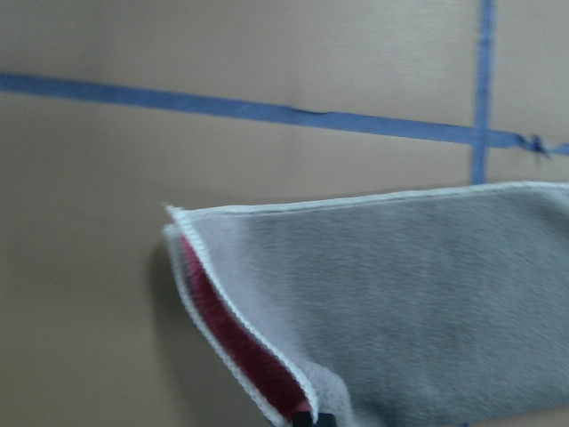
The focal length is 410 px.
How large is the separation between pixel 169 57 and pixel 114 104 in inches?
1.51

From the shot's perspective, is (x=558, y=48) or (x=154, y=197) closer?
(x=154, y=197)

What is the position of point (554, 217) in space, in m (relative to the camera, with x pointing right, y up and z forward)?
(0.154, -0.001, 0.235)

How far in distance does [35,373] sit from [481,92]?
0.922ft

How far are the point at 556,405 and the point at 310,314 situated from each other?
0.147 m

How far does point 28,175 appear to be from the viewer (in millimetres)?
208

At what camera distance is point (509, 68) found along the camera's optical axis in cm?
24.2

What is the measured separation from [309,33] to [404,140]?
0.262ft

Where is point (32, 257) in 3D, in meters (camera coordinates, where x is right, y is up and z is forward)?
(-0.126, -0.021, 0.206)

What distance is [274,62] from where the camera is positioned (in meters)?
0.227

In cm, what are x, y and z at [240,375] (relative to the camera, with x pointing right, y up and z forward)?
(-2.0, -7.3, 18.8)

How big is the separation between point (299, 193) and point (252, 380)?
0.315 ft

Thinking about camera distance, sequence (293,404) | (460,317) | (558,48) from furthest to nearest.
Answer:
(558,48), (460,317), (293,404)

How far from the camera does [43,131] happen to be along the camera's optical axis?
211 millimetres

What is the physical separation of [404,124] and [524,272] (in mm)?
106

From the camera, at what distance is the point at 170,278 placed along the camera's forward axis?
0.695 ft

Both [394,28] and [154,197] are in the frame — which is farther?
[394,28]

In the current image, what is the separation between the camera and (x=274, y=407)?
175mm

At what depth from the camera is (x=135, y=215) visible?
21.3 centimetres

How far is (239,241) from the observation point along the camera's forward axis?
21.4 centimetres

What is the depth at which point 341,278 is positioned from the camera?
0.218 meters

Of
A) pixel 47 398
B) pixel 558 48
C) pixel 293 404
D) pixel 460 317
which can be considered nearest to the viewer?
pixel 293 404

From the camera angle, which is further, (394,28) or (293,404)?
(394,28)
